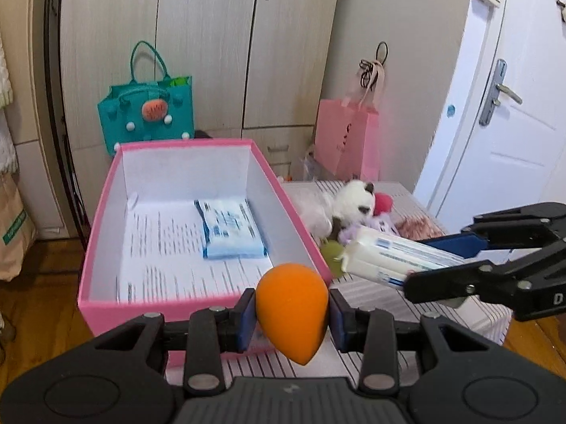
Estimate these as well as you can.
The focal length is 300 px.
The width of the orange egg-shaped sponge at [291, 306] is 0.033 m.
From the pink box at [144, 263] to the orange egg-shaped sponge at [291, 306] it is 0.291 m.
As for the pink box and the orange egg-shaped sponge at [291, 306], the farther away is the pink box.
